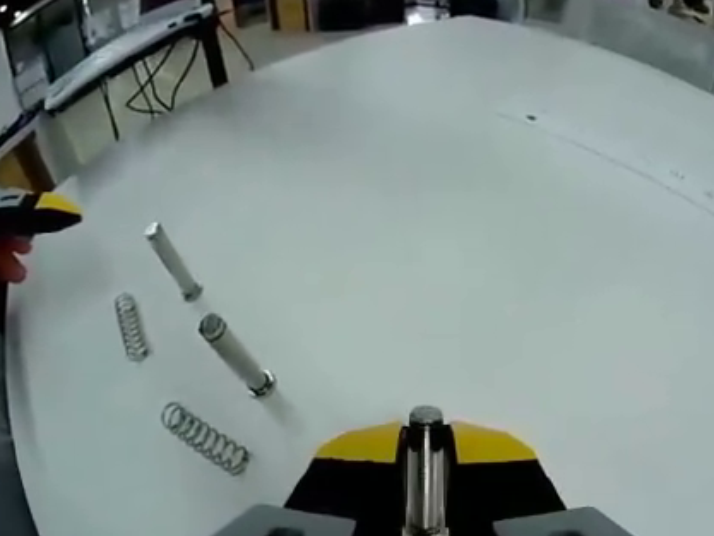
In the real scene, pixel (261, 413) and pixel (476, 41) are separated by 0.771 meters, point to point.
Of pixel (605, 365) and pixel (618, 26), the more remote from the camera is pixel (618, 26).
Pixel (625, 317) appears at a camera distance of 0.171 meters.
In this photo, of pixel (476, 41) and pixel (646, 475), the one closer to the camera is pixel (646, 475).
